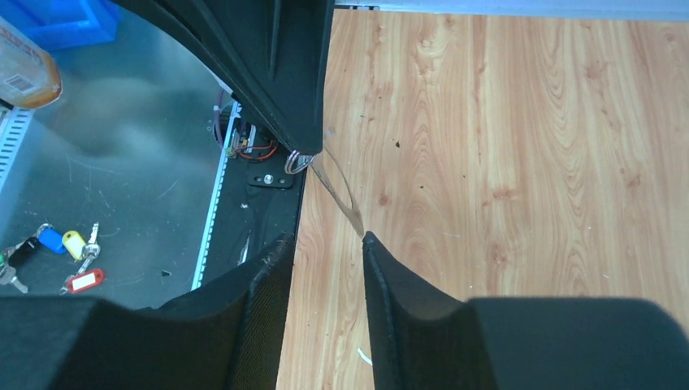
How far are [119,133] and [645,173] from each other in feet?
2.59

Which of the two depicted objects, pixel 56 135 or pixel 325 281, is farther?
pixel 56 135

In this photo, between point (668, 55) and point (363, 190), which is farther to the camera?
point (668, 55)

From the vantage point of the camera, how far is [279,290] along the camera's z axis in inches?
4.55

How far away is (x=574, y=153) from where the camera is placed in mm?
502

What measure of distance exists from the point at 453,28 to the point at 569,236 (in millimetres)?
375

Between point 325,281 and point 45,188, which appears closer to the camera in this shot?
point 325,281

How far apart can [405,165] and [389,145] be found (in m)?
0.04

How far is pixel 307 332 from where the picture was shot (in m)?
0.45

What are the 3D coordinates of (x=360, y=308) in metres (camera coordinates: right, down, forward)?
(0.025, 0.149, 0.452)

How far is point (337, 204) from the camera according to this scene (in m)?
0.50

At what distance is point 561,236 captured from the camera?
0.47 metres

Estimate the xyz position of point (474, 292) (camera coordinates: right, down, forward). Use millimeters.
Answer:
(172, 129, 450)

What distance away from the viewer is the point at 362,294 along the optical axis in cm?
45.7

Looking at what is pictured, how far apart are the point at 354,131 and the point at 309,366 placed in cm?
33.1

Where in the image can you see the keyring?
(355, 217)

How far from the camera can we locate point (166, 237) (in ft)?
1.62

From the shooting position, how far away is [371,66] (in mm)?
569
